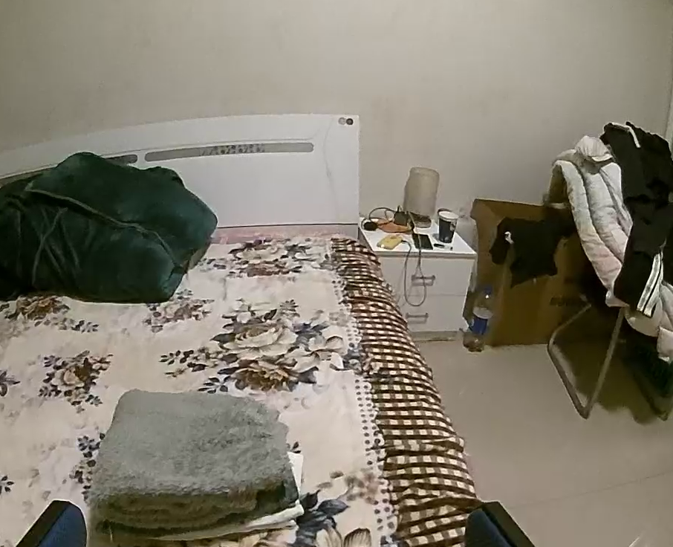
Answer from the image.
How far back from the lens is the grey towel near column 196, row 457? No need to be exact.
It's about 0.6 m away.
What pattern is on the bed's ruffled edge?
It has a brown and cream checked pattern.
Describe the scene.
A bedroom with a bed covered in a floral spread, with a dark green bundle and a folded grey fluffy item on top. Beside it is a small white nightstand holding a lamp, a cup and some cables. On the right, clothes are piled over a metal-framed chair near a large cardboard piece.
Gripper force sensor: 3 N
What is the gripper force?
3 N
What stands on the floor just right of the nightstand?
A plastic bottle with a blue label
